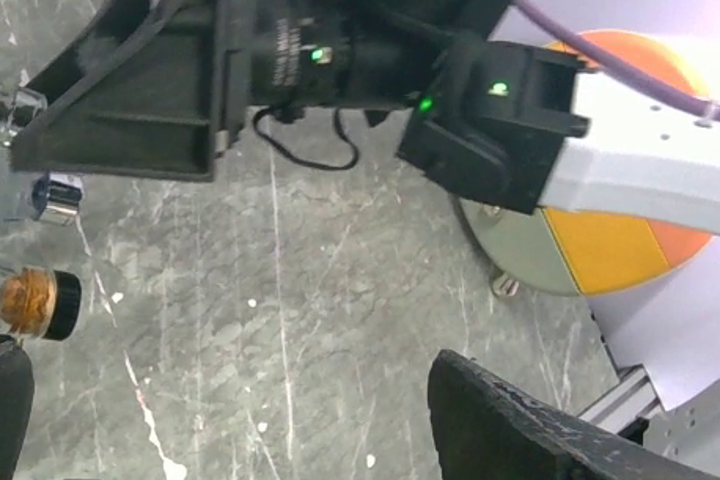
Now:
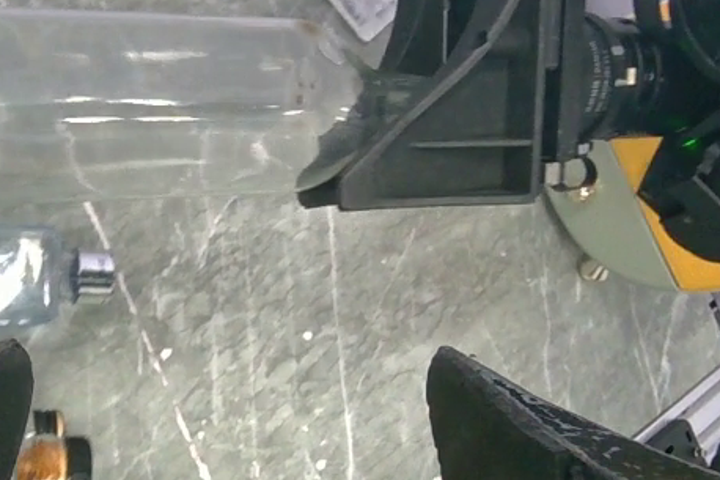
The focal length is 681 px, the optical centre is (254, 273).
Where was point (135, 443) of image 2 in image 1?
[82, 378]
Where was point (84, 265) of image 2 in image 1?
[53, 178]
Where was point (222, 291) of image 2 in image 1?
[174, 249]
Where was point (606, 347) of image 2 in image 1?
[515, 357]
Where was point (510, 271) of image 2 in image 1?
[432, 277]
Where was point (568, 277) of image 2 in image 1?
[482, 291]
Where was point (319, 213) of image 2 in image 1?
[265, 195]
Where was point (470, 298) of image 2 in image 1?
[398, 294]
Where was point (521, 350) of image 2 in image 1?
[443, 348]
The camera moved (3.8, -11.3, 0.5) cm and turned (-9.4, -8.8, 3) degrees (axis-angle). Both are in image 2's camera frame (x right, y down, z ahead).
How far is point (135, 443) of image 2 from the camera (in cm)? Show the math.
Same point in image 1: (82, 378)
Lens distortion: small
With the camera's turn undone = (82, 378) rotated by (9.4, 8.8, -3) degrees = (194, 270)
Shift in y = 270 - 443 = -173 px
Pixels from centre = 270 - 273 = -3 px
Depth = (focal length * move down - pixels from centre * move ahead) / shift = (681 * (-11.3) - (-3) * 0.5) / (-173) = (-7695.3 - (-1.5)) / (-173) = -7693.8 / (-173) = 44.5 cm
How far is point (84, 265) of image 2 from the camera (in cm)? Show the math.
Same point in image 1: (53, 178)
Lens distortion: small
With the camera's turn undone = (53, 178) rotated by (9.4, 8.8, -3) degrees = (150, 74)
Shift in y = 74 - 265 = -191 px
Pixels from centre = 74 - 273 = -199 px
Depth = (focal length * move down - pixels from centre * move ahead) / shift = (681 * (-11.3) - (-199) * 0.5) / (-191) = (-7695.3 - (-99.5)) / (-191) = -7595.8 / (-191) = 39.8 cm
